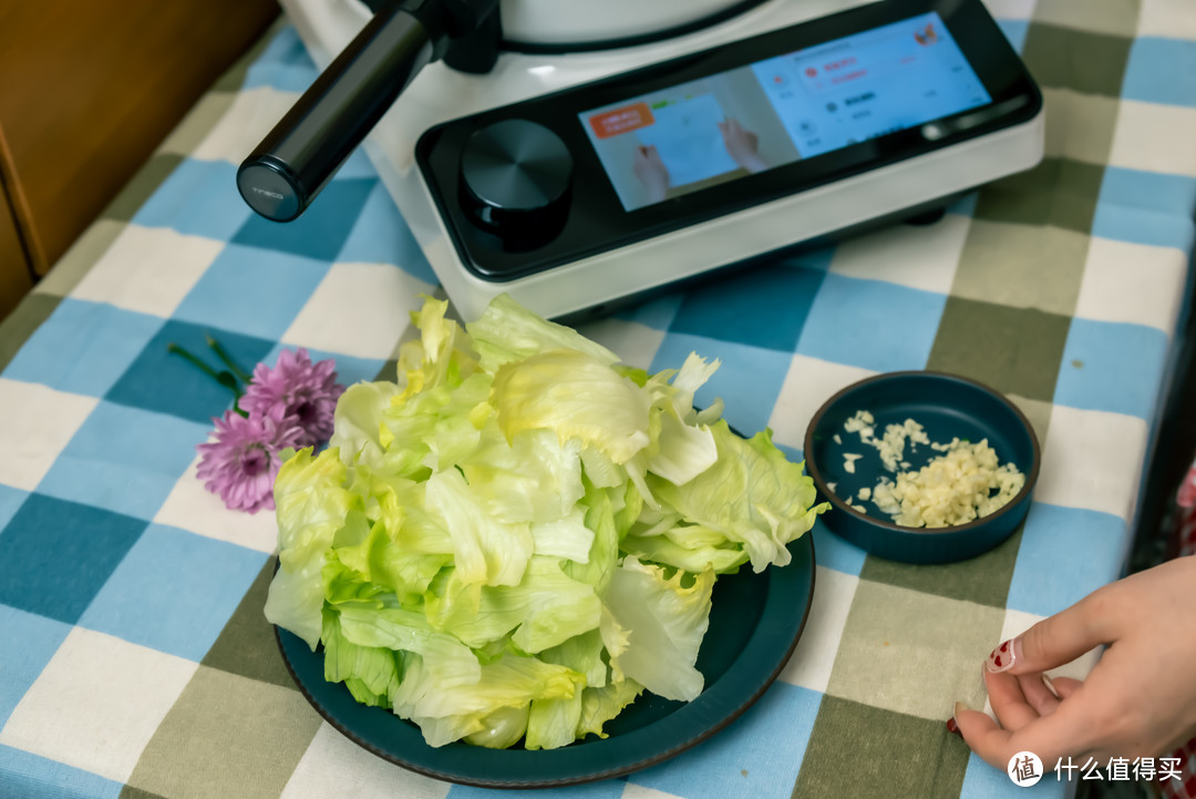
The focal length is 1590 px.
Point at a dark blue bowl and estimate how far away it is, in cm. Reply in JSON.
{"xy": [939, 424], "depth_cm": 77.6}
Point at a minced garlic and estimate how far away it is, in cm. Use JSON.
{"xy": [937, 480], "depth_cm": 74.1}
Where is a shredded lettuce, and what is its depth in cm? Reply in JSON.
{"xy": [524, 531], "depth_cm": 66.2}
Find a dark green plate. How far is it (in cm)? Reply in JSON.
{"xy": [636, 729], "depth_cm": 66.8}
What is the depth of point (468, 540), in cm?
65.3
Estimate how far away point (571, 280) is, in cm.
78.7
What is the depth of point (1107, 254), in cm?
85.5
